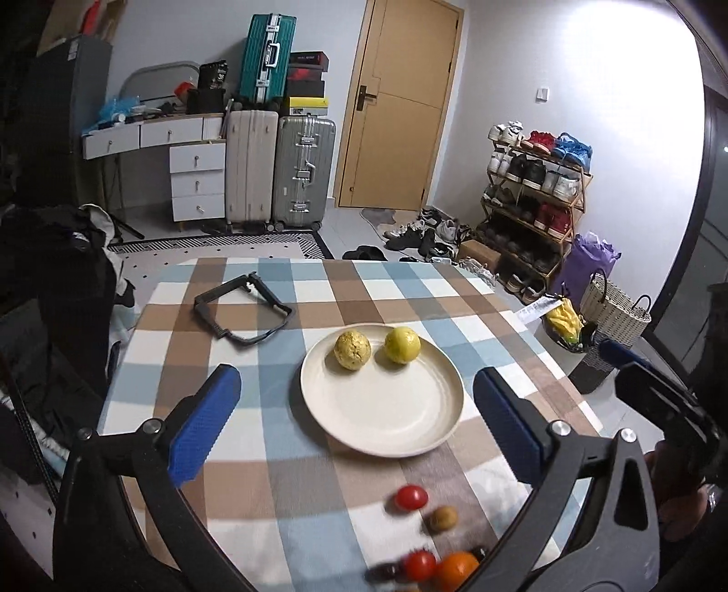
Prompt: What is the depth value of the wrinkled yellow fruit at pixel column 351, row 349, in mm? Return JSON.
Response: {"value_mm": 327}

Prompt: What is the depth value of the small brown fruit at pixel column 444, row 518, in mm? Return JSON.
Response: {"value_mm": 179}

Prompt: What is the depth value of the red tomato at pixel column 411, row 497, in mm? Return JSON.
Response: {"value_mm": 196}

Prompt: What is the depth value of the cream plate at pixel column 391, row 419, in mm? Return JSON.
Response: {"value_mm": 297}

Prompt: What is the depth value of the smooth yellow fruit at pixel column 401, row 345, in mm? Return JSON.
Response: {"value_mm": 348}

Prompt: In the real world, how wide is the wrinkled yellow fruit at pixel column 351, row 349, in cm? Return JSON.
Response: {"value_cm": 4.6}

